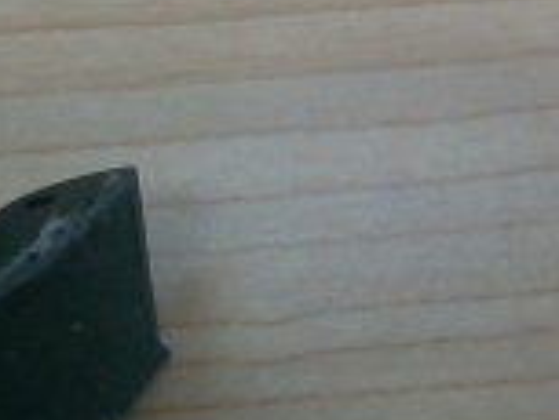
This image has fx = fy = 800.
1. is the camera less than 1.6 inches away from the spot at pixel 491,246
No.
2. is the camera less than 5 inches away from the spot at pixel 502,367
Yes.
3. is the camera less than 2 inches away from the spot at pixel 89,199
No.
4. is the camera less than 5 inches away from the spot at pixel 246,286
Yes.
5. is the camera less than 9 inches away from the spot at pixel 305,34
Yes.
6. is the camera less than 9 inches away from the spot at pixel 535,122
Yes.
7. So how far away from us is the spot at pixel 480,374 in this picture? (in inches) Leave out the unit.
3.8
8. what is distance between the spot at pixel 491,246 and the spot at pixel 305,34
(in inches) Leave out the unit.
1.7
